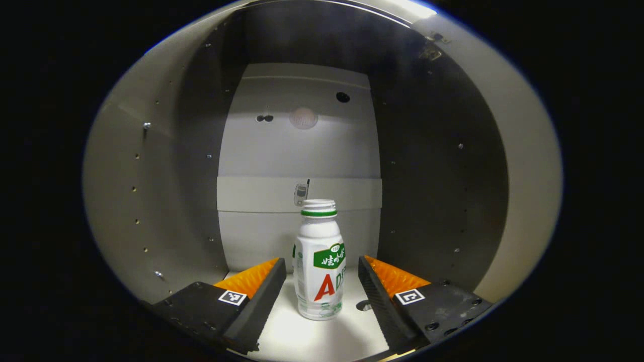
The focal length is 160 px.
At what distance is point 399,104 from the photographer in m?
0.269

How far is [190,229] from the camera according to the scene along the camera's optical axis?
0.544 ft

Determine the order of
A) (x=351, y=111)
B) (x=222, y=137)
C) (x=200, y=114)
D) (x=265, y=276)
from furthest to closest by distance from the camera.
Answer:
(x=351, y=111) > (x=222, y=137) > (x=200, y=114) > (x=265, y=276)

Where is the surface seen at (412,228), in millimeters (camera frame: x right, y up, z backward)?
(168, -93, -250)

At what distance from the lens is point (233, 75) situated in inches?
9.74

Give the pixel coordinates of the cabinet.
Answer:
[151,201]

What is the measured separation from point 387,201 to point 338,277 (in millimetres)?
236

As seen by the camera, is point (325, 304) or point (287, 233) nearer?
point (325, 304)

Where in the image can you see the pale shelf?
(282,342)

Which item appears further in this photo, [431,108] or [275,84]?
[275,84]

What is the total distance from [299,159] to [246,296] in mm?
286

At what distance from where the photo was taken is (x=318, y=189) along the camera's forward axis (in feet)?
1.061

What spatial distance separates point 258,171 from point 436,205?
1.064 feet

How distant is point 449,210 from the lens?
0.566 ft

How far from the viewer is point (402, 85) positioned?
0.795ft

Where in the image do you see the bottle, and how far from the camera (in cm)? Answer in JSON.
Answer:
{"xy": [319, 274], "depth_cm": 14.7}

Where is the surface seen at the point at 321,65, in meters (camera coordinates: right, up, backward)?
(0.003, 0.390, -0.350)

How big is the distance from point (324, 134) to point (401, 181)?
0.647 feet

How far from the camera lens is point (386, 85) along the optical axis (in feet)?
0.981

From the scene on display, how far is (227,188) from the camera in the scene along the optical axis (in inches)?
11.08
